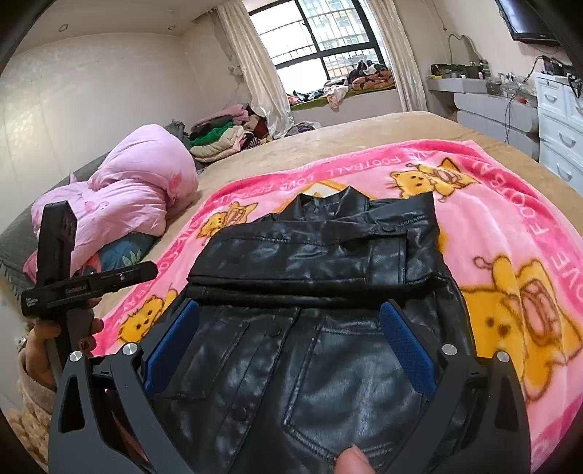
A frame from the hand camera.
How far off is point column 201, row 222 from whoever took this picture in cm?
73.2 cm
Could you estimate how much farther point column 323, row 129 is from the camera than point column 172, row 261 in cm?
95.2 cm
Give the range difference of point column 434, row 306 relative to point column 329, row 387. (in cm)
3.1 cm
